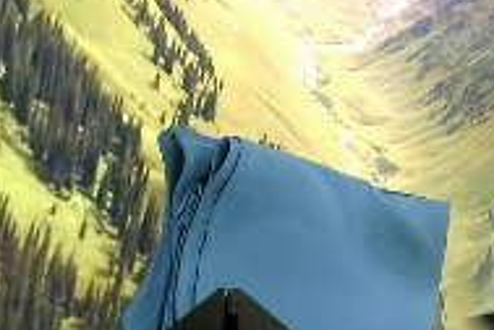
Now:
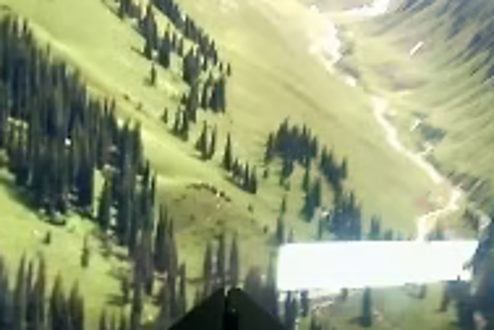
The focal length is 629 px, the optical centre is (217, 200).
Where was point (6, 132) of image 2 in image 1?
[30, 111]
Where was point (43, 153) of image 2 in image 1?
[59, 135]
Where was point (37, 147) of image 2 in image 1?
[56, 130]
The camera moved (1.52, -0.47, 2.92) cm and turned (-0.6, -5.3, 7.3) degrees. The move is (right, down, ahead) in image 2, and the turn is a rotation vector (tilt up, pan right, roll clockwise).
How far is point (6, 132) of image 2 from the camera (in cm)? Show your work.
Match in image 1: (30, 111)
Lens distortion: small
With the camera's turn undone = (30, 111) rotated by (0.6, 5.3, -7.3) degrees = (82, 127)
Shift in x = 82 − 6 = 76 px
Pixels from centre = 82 − 217 = -135 px
Depth = (focal length × move right − pixels from centre × move ahead) ÷ shift = (629 × 1.52 − (-135) × 2.92) ÷ 76 = (956.08 − (-394.2)) ÷ 76 = 1350.28 ÷ 76 = 17.8 cm
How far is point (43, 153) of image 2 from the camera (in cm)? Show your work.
Match in image 1: (59, 135)
Lens distortion: small
With the camera's turn undone = (59, 135) rotated by (0.6, 5.3, -7.3) degrees = (112, 146)
Shift in x = 112 − 43 = 69 px
Pixels from centre = 112 − 217 = -105 px
Depth = (focal length × move right − pixels from centre × move ahead) ÷ shift = (629 × 1.52 − (-105) × 2.92) ÷ 69 = (956.08 − (-306.6)) ÷ 69 = 1262.68 ÷ 69 = 18.3 cm
